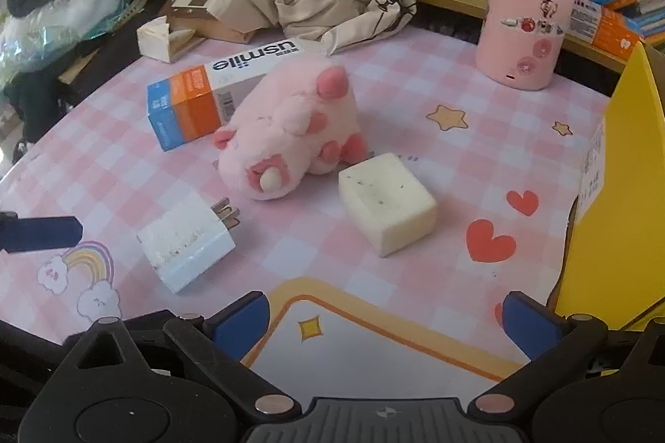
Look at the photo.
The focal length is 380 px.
### What is the Euclidean distance between the yellow box at (651, 115) and the white eraser block at (383, 196)? Round it.
16 centimeters

### the white eraser block at (383, 196) how wide
Round it.
5 centimeters

### What's nearer the camera in this picture, the pink pig toy at (294, 126) or the yellow box at (651, 115)?
the yellow box

